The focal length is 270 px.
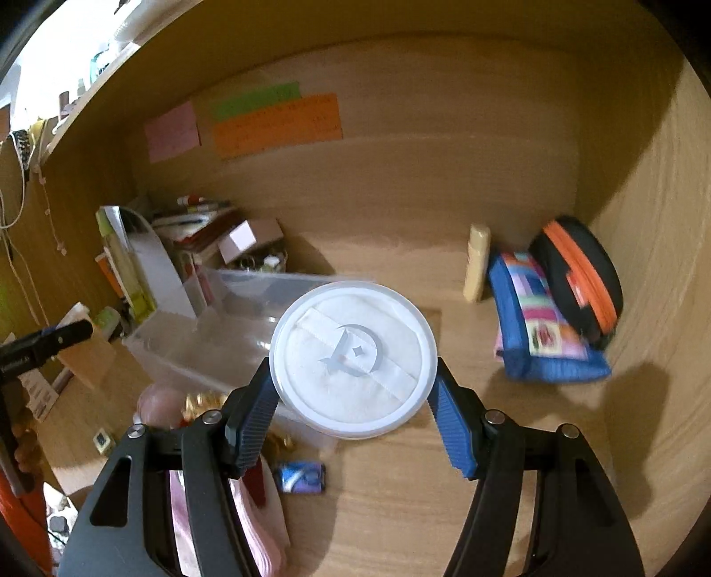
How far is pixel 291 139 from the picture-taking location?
321 millimetres

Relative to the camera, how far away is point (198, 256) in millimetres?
343

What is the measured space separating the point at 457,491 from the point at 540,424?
0.10 meters

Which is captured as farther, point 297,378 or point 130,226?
point 130,226

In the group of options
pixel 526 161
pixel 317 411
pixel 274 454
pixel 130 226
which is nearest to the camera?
pixel 317 411

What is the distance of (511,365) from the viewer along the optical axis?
207mm

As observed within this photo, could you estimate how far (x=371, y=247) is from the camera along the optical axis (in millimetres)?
390

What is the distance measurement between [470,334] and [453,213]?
0.511 feet

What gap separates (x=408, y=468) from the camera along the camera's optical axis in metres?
0.19

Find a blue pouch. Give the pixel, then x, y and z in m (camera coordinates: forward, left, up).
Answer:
(541, 328), at (0.207, -0.175, -0.030)

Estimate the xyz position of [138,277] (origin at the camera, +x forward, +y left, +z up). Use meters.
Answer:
(0.370, 0.369, 0.033)

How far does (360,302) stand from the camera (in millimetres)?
110

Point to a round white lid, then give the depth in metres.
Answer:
(353,360), 0.098 metres

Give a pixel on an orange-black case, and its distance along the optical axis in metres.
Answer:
[582, 284], 0.181 metres

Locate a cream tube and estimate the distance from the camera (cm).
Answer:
[475,262], 30.5 cm

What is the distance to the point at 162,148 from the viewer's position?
356 millimetres

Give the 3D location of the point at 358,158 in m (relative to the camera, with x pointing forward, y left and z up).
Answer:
(0.319, -0.009, 0.175)

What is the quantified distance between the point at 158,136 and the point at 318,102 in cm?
31.9

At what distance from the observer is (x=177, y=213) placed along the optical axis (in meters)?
0.36

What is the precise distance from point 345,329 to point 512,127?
1.047 feet

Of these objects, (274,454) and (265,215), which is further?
(265,215)
